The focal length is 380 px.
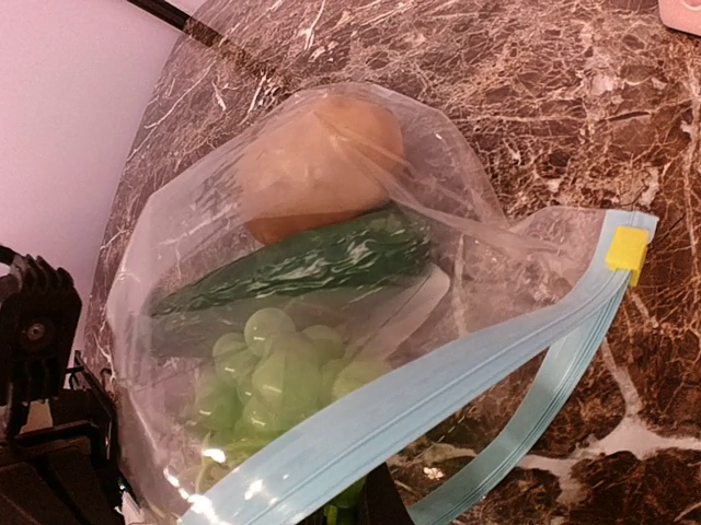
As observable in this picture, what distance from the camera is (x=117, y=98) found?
1.950ft

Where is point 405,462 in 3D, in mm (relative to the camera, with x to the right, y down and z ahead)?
(26, 80, 135)

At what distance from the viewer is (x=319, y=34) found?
0.847 feet

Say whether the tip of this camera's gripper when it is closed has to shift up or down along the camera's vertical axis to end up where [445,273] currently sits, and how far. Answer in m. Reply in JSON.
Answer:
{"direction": "up", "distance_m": 0.048}

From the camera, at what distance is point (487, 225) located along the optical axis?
0.452 feet

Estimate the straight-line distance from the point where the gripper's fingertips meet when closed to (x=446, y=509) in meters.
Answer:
0.059

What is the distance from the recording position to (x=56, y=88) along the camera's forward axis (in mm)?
502

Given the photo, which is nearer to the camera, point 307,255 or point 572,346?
point 572,346

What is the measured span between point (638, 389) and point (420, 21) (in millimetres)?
216

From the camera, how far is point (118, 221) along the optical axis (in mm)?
497

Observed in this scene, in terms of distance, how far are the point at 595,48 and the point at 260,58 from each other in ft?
0.947

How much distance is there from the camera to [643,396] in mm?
86

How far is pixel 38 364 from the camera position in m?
0.101

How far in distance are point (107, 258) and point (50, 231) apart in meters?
0.151

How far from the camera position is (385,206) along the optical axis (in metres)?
0.149

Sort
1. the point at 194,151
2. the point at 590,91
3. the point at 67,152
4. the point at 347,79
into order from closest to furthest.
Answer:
the point at 590,91, the point at 347,79, the point at 194,151, the point at 67,152

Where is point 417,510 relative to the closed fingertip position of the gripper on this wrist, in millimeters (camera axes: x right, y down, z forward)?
(29, 42, 26)

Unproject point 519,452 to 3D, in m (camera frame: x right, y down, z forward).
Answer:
(0.062, 0.065, 0.108)

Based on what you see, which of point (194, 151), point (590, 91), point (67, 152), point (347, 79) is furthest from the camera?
point (67, 152)

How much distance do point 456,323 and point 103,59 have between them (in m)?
0.793

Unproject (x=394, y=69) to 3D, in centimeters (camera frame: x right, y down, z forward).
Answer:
(3.1, -11.1, 19.3)

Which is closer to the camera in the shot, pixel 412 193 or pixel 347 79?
pixel 412 193

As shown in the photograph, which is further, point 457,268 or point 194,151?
point 194,151

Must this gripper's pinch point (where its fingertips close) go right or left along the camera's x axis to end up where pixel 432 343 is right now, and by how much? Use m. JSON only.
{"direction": "right", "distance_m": 0.034}

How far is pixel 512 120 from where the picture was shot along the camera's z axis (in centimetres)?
14.0

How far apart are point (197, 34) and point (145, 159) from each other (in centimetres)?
24.3

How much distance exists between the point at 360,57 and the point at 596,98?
0.149 meters
